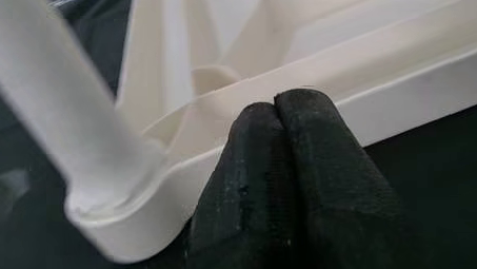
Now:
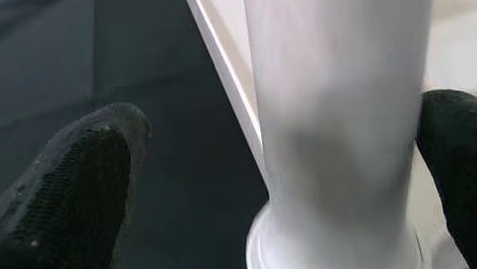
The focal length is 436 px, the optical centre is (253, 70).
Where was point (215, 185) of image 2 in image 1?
hidden
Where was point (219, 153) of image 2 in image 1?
hidden
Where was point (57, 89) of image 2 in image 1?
hidden
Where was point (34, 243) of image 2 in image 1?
on the gripper
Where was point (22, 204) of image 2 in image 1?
on the gripper
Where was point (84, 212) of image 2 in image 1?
on the gripper
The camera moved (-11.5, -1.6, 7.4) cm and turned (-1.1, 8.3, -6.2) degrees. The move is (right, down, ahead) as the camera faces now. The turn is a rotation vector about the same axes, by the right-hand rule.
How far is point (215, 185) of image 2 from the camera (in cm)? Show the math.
Match in image 1: hidden, so can't triangulate
Estimated depth ~ 19.7 cm
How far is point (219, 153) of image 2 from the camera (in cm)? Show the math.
Match in image 1: hidden, so can't triangulate
Estimated depth ~ 21.5 cm
